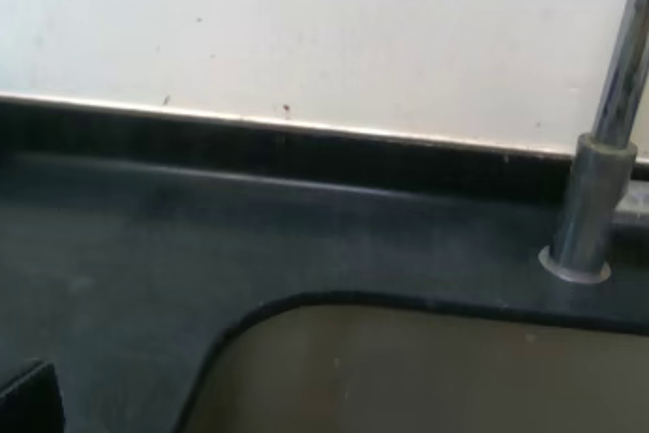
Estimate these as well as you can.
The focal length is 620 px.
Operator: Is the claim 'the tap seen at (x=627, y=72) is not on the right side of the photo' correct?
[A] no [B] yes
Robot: [A] no
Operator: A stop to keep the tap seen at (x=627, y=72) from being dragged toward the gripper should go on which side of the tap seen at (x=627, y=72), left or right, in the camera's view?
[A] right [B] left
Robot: [B] left
